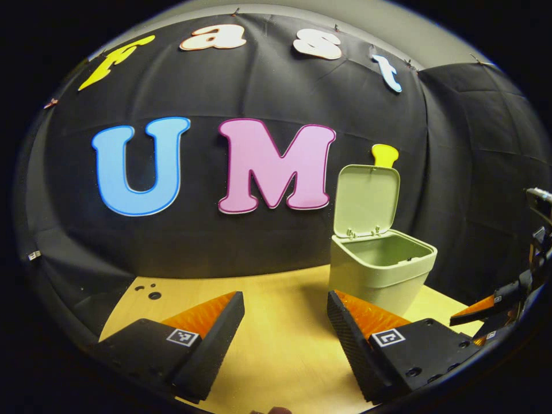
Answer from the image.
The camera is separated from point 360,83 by 495 millimetres.
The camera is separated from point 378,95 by 529 millimetres.
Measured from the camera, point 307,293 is 545 millimetres away.
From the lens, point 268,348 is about 312 millimetres away.
